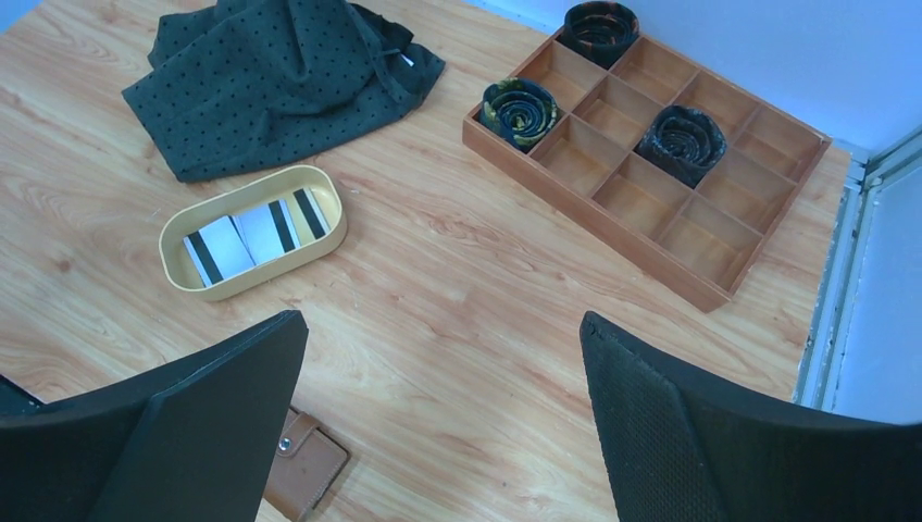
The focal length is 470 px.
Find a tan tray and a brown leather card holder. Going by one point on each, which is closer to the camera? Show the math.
Tan tray: at (302, 176), depth ≈ 54.5 cm
Brown leather card holder: at (309, 462), depth ≈ 42.0 cm
Depths: 42.0 < 54.5
Answer: brown leather card holder
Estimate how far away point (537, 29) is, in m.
0.67
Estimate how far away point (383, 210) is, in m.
0.55
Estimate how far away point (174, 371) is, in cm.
9.3
